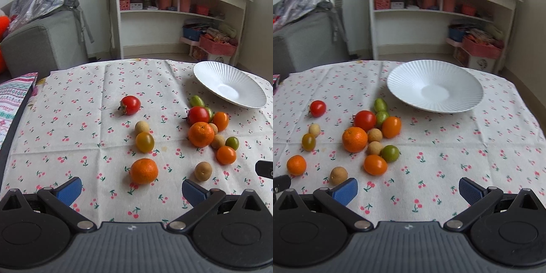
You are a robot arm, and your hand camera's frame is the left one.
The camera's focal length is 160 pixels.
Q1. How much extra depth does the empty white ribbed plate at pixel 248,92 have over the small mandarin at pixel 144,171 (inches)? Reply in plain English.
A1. Approximately 5.6 inches.

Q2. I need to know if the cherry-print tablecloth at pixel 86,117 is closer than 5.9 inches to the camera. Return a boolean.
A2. false

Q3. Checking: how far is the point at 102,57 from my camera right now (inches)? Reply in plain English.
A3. The camera is 46.4 inches from the point at 102,57.

